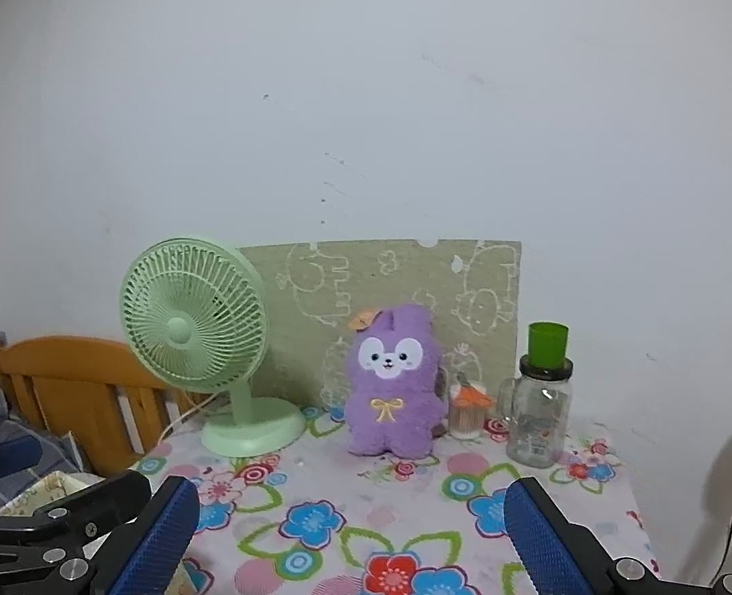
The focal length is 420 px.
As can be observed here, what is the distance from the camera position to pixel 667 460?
0.569 meters

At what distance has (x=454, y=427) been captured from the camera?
0.584 metres

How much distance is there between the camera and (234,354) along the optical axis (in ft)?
1.639

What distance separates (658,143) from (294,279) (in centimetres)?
63.5

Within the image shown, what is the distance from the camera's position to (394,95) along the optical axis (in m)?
0.584

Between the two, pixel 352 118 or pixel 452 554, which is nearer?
pixel 452 554

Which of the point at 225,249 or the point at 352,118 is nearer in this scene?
the point at 225,249

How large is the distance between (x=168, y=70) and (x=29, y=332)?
836mm

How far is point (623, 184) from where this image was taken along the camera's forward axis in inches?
20.62

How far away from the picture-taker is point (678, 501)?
56.9 centimetres

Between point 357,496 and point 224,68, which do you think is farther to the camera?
point 224,68

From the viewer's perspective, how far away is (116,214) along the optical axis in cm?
75.2

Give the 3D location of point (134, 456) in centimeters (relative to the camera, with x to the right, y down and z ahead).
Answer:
(-57.8, 37.5, 86.3)

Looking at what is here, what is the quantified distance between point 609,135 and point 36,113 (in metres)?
1.257

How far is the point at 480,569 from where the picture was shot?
1.089ft

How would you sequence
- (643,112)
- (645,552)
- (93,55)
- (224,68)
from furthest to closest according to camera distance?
(93,55), (224,68), (643,112), (645,552)

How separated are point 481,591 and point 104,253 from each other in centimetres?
91.1

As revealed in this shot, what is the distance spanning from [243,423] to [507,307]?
0.449 metres

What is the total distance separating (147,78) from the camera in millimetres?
670

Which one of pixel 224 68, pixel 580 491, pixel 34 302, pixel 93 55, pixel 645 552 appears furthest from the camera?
pixel 34 302

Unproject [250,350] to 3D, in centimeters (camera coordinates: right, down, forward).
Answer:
(-14.5, 6.4, 50.9)

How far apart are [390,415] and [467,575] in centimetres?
24.7

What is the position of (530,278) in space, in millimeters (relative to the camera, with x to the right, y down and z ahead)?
(245, -34, 591)
